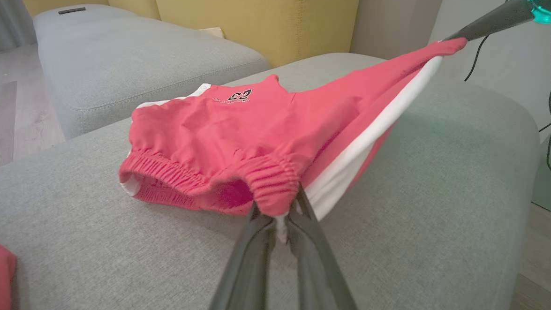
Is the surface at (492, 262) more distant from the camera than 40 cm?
no
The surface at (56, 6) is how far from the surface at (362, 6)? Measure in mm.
Approximately 2582 mm.
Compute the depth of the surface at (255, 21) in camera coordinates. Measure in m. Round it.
Roughly 0.77 m from the viewpoint.
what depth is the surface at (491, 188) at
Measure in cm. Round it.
The surface at (491, 188) sits about 24 cm away.
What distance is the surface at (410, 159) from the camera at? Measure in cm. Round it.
Depth: 26 cm.
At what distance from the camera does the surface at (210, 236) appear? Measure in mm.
Somewhere near 179 mm.
